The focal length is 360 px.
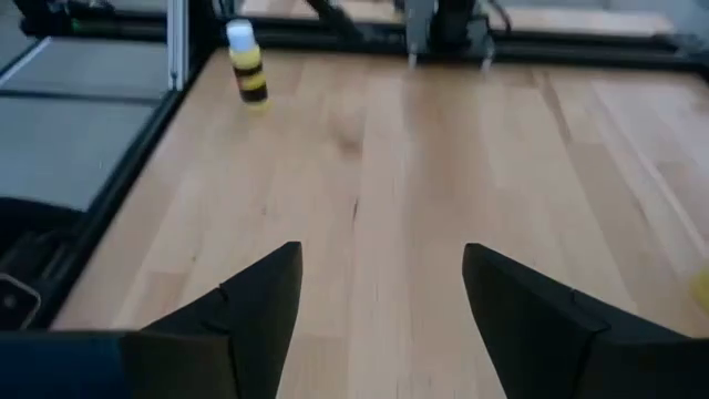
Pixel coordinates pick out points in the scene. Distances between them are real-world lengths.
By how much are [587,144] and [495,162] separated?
0.122m

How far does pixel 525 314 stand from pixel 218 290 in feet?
0.208

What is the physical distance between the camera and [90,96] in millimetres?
1794

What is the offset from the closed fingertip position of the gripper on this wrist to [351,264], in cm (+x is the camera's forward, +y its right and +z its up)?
(20.9, -1.2, -4.1)

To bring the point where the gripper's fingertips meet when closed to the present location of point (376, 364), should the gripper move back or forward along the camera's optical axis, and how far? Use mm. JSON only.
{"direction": "forward", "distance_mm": 158}

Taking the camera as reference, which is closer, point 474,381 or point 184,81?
point 474,381

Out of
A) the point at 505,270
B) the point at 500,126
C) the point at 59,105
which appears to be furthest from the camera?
the point at 59,105

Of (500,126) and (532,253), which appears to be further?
(500,126)

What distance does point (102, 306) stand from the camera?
0.290m

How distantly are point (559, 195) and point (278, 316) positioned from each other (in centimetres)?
37.4

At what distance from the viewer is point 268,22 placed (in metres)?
0.562

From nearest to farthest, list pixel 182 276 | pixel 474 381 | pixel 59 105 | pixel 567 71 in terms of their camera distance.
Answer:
pixel 474 381 < pixel 182 276 < pixel 567 71 < pixel 59 105

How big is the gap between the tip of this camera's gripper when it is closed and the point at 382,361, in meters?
0.190

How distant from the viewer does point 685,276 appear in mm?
316

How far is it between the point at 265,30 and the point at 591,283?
1.761ft

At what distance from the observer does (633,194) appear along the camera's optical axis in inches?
14.75

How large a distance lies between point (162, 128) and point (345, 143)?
0.729ft

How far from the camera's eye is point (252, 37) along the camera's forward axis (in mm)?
387

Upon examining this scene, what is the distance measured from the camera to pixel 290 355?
270mm

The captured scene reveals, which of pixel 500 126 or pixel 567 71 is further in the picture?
pixel 567 71

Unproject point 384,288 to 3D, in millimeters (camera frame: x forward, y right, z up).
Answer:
(305, 27, -78)

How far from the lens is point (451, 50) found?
50.9 cm

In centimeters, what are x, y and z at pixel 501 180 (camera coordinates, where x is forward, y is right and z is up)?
(38.5, 15.9, 1.8)

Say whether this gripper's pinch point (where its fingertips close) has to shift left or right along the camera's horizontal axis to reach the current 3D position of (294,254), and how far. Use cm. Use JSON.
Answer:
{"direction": "left", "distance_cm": 2.6}

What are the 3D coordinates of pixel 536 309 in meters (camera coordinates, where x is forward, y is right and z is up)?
(0.071, 0.037, -0.022)

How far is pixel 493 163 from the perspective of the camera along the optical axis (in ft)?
1.315

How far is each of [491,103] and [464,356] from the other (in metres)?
0.328
